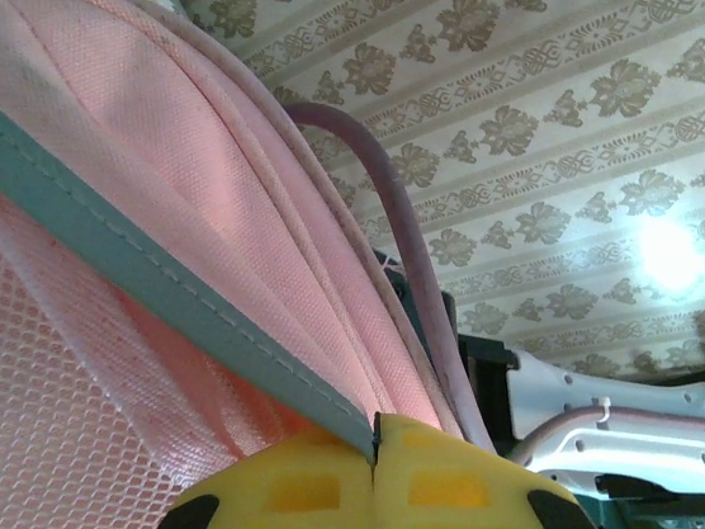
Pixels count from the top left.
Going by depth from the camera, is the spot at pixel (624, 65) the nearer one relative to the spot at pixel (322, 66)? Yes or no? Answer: Yes
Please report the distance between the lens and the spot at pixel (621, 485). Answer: 32.6 cm
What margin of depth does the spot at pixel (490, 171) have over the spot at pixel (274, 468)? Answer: 58.7 cm
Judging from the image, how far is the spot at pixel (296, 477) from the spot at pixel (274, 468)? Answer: 0.3 cm
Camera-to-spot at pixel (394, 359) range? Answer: 14.4 cm
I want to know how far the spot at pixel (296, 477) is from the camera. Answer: 7.2 cm
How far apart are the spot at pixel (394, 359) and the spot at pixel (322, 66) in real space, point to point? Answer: 58.2 cm
